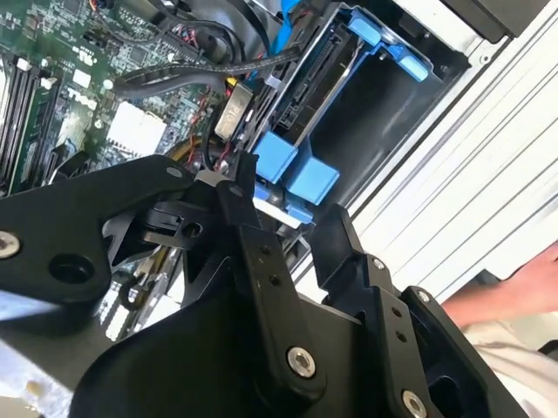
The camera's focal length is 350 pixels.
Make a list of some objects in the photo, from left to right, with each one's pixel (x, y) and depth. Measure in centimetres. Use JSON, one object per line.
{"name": "green circuit board", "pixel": [64, 39], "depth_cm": 29.5}
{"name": "black cable", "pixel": [125, 39], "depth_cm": 28.9}
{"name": "black cable", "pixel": [148, 85], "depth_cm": 14.7}
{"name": "black cable", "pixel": [207, 162], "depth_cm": 28.7}

